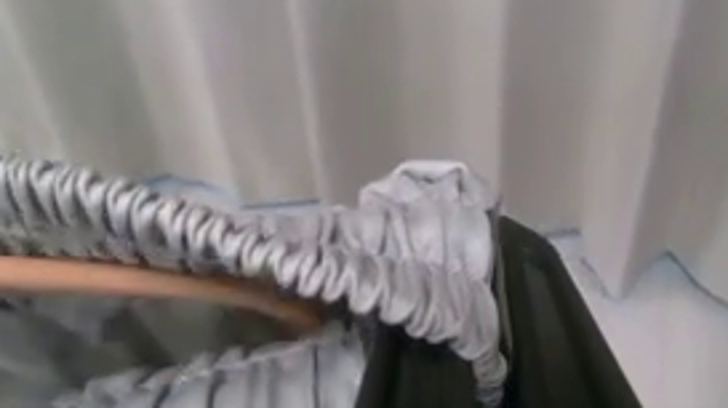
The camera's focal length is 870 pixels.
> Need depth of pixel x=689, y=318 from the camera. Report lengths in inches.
Depth: 48.6 in.
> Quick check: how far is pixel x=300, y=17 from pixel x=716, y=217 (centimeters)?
I get 62.3 cm.
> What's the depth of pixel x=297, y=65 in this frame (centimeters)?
121.9 cm from the camera.
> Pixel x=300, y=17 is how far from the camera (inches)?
I'd estimate 43.7 in.
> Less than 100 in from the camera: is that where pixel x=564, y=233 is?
Yes
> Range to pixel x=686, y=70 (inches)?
Looks like 39.3 in.
